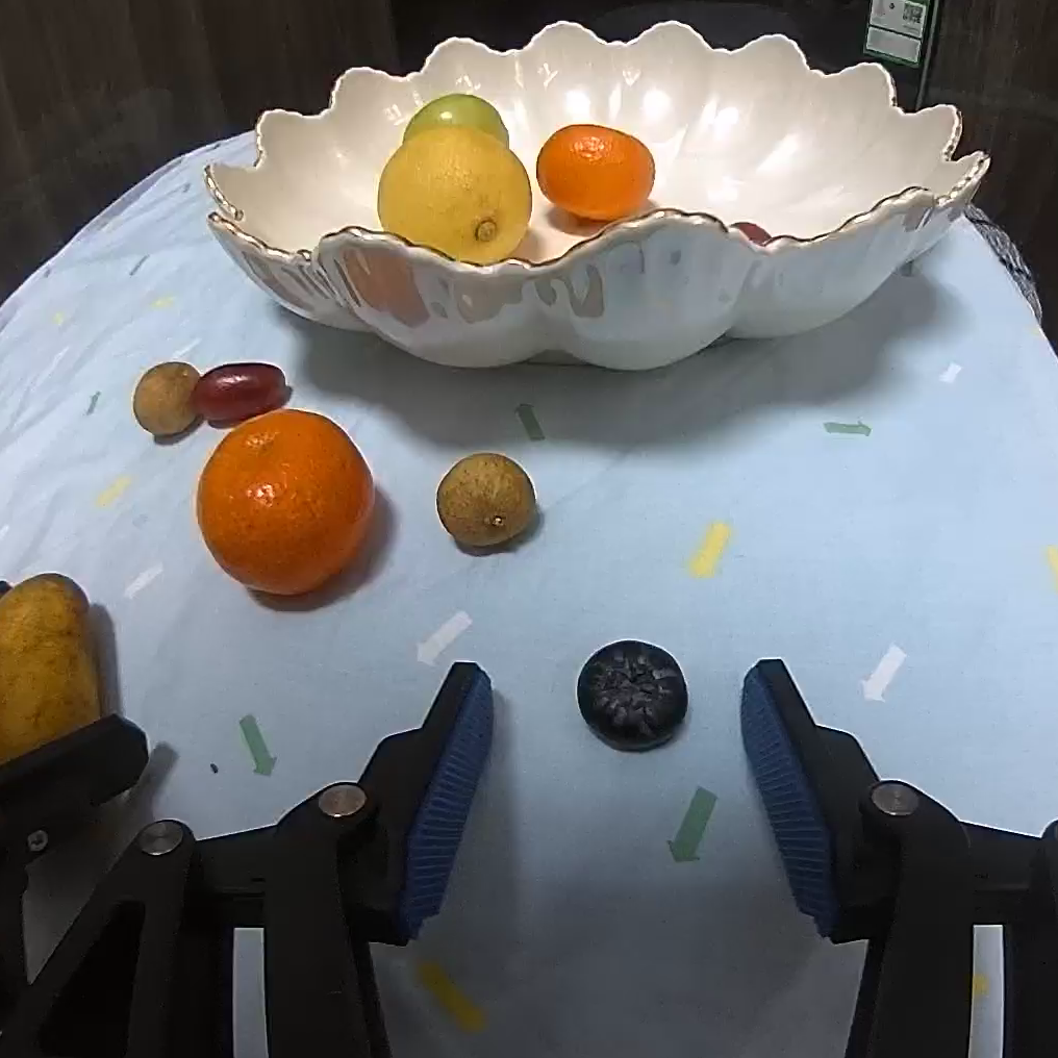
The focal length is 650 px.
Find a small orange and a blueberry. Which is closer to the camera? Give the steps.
Small orange: at (596, 171), depth ≈ 21.5 cm
Blueberry: at (632, 691), depth ≈ 11.8 cm
Compare the depths: 11.8 < 21.5
Answer: blueberry
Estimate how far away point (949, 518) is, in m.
0.153
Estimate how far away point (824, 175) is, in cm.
24.5
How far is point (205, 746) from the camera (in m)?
0.118
